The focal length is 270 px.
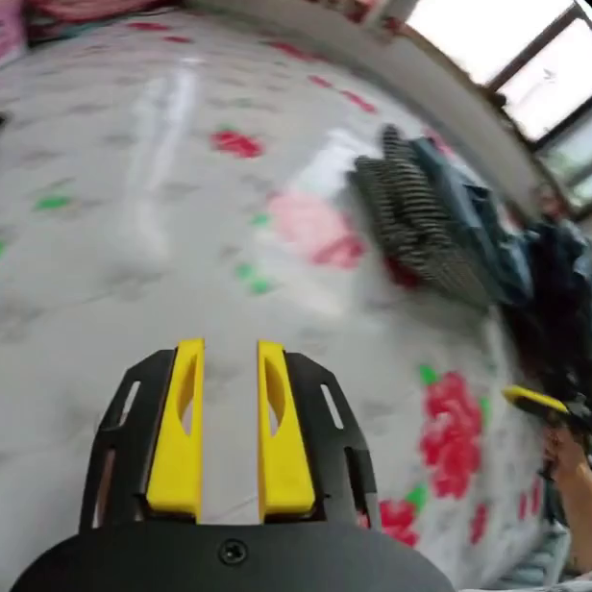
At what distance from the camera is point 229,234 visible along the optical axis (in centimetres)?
29.3

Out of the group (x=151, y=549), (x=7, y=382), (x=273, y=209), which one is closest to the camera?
(x=151, y=549)

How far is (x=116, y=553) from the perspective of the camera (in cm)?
2.9

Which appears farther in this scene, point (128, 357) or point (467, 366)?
point (467, 366)

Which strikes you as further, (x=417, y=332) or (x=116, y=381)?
(x=417, y=332)

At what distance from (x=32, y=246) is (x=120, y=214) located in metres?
0.10

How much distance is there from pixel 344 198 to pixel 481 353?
1.290 feet

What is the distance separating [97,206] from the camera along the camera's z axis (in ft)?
0.75

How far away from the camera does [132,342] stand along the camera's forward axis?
0.640 feet

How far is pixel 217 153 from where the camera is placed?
1.148 ft

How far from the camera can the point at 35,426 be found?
4.93 inches

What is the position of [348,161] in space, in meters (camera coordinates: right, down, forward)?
(0.112, -0.268, 0.519)

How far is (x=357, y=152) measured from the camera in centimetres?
56.9

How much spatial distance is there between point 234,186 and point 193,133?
4.93 inches

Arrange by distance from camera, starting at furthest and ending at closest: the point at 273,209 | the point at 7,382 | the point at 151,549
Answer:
1. the point at 273,209
2. the point at 7,382
3. the point at 151,549

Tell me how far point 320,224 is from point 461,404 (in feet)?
1.17

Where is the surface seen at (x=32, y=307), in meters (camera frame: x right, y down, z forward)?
(-0.222, -0.001, 0.160)

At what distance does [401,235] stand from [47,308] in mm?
447

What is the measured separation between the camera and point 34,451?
0.381ft

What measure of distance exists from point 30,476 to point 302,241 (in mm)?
372

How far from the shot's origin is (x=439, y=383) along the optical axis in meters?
0.37

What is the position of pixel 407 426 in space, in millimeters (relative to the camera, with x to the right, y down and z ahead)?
(147, 154, 305)

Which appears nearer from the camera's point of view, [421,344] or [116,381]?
[116,381]
